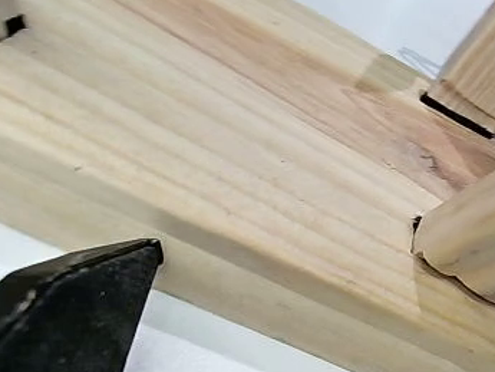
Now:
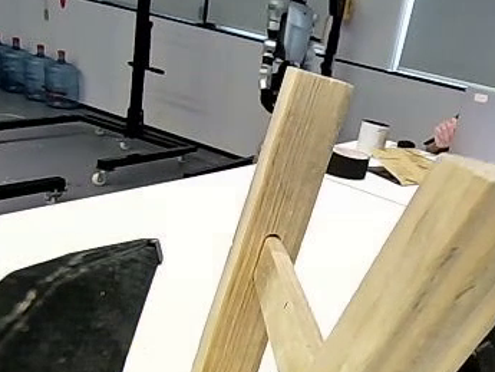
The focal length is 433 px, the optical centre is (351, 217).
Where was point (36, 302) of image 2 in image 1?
on the gripper
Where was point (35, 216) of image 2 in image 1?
out of view
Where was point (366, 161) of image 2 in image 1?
out of view
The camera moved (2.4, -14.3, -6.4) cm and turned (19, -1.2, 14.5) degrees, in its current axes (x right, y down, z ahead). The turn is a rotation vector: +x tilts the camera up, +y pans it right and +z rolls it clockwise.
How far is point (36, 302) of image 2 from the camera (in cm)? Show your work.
In image 1: it moves with the camera, so can't triangulate
Depth by eye ≈ 6.2 cm
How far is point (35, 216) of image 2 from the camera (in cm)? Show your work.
In image 1: out of view, so can't triangulate
Depth by eye ≈ 49.7 cm
